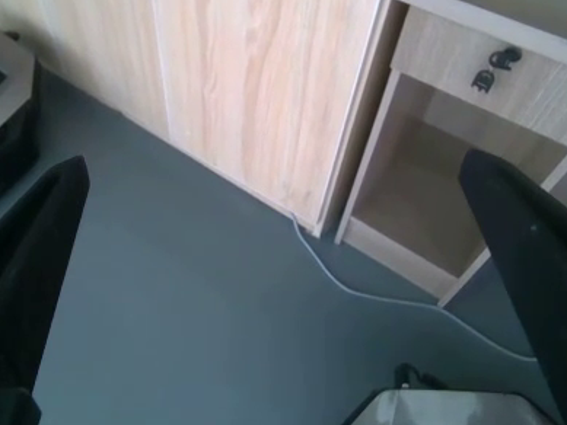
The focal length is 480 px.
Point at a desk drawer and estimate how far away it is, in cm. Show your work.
Pixel: (545, 95)
Endpoints: (500, 116), (525, 49)
Apparent size = √((525 − 500)² + (116 − 49)²) = 72 px
Physical size ≈ 10.3 cm
Depth = focal length × physical size / apparent size = 480 × 10.3 / 72 = 68.7 cm
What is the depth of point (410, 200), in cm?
114.2
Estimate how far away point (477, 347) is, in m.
1.067
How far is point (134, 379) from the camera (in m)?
0.996
